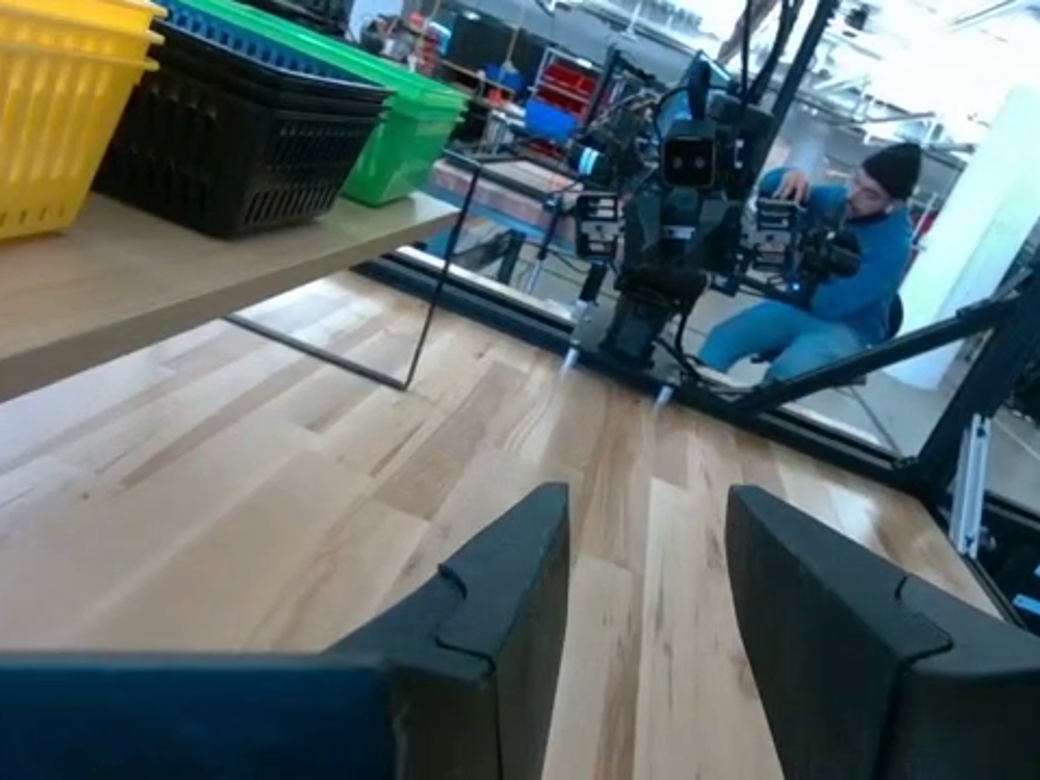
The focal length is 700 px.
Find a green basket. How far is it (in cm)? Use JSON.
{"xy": [406, 141], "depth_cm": 39.6}
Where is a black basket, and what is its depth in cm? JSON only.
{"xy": [241, 133], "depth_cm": 24.0}
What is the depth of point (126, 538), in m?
0.31
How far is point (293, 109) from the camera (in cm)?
24.8
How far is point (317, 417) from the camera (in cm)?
46.4
